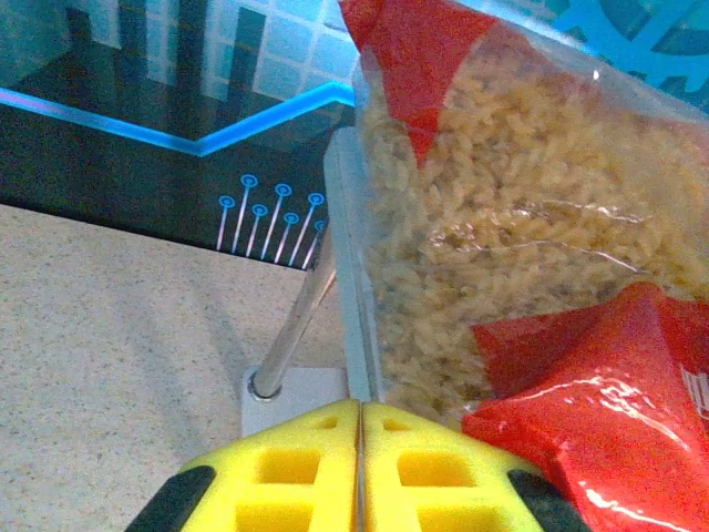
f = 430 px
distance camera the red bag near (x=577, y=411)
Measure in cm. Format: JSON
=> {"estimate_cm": 6.7}
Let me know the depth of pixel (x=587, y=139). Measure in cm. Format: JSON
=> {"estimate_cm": 12.4}
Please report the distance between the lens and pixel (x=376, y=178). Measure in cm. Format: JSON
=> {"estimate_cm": 14.4}
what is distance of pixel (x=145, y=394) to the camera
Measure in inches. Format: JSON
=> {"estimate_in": 16.5}
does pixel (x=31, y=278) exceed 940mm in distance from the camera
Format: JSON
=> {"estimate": false}
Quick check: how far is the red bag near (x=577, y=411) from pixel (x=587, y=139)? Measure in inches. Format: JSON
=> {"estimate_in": 3.5}
